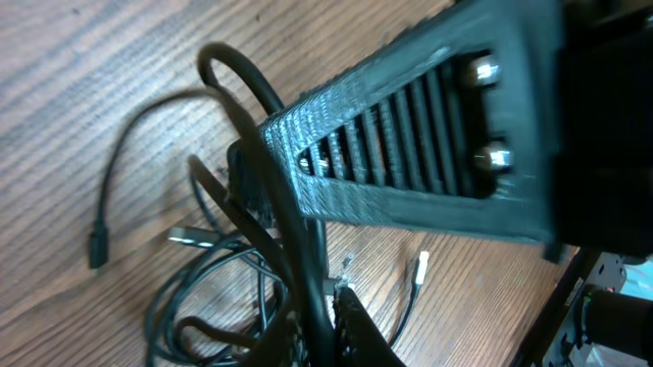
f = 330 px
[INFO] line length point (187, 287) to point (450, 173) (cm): 20
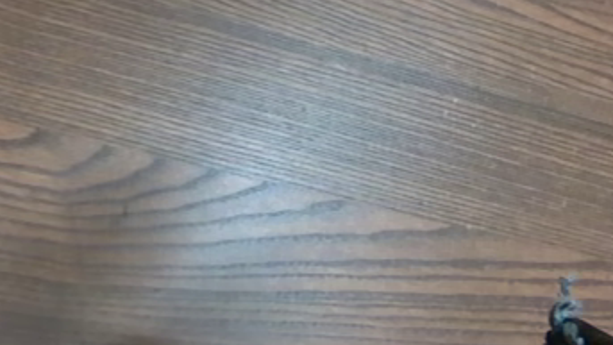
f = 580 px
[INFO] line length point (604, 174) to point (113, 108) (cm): 32
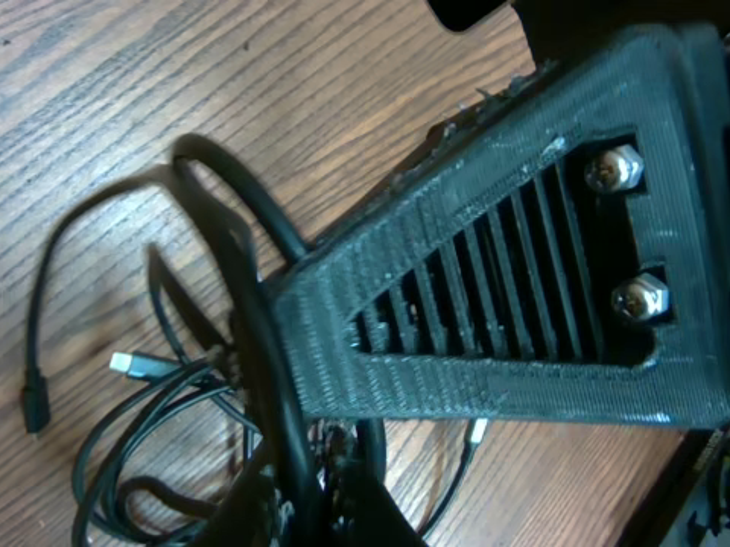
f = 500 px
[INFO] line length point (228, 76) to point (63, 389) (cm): 18
